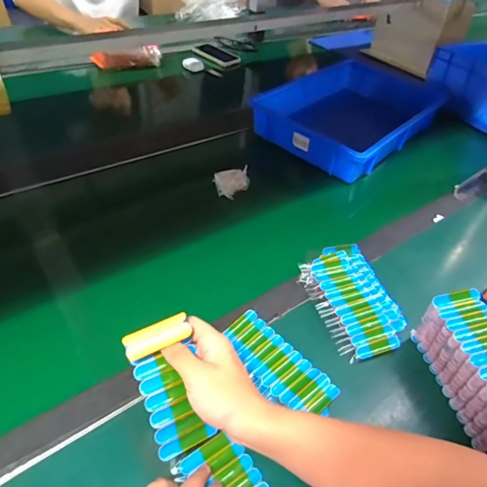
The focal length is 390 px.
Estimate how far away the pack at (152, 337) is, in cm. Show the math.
Opposite edges: (125, 354), (190, 324)
Actual span ≈ 7.0 cm
Span in the image = √((190 - 125)² + (354 - 324)²) = 72 px
Depth = focal length × actual span / span in the image = 390 × 7.0 / 72 = 37.9 cm
